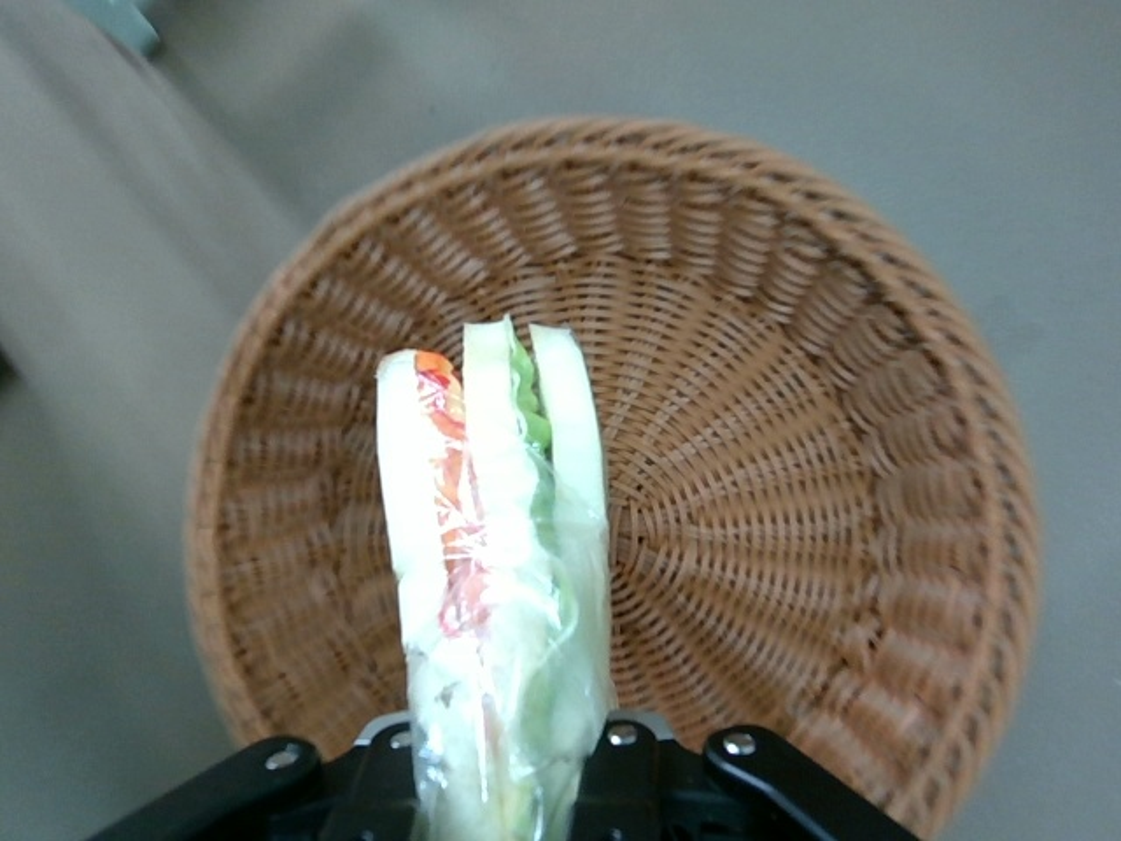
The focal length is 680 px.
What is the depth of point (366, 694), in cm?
28.1
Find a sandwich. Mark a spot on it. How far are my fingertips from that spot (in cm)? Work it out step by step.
Where the fingertips would meet: at (515, 648), depth ≈ 16.3 cm
Sandwich: at (493, 554), depth ≈ 13.3 cm
Forward = object depth - fingertip depth = 13.3 - 16.3 = -3.0 cm
Right of the fingertips ≈ -0.2 cm
Down from the fingertips ≈ -2.8 cm
Distance = sqrt(forward^2 + right^2 + down^2) = sqrt((-3.0)^2 + (-0.2)^2 + (-2.8)^2) = 4.1 cm
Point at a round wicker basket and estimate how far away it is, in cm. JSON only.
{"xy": [806, 438], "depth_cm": 26.4}
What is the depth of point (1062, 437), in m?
0.266
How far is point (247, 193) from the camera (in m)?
0.305
